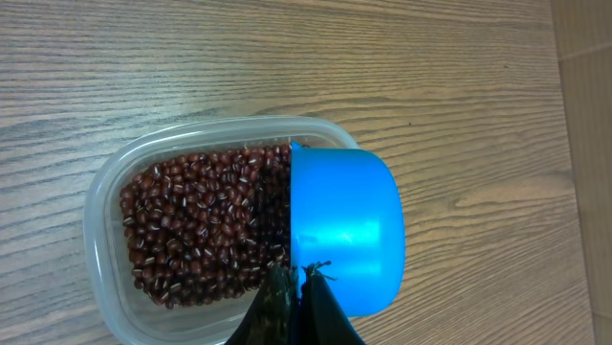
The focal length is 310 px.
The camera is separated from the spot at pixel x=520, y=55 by 41 centimetres.
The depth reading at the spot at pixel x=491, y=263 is 37 centimetres.
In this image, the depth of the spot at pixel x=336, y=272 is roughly 11 centimetres.
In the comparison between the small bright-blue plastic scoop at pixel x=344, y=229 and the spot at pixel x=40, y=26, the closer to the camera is the small bright-blue plastic scoop at pixel x=344, y=229.
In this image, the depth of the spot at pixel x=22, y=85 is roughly 19 centimetres.
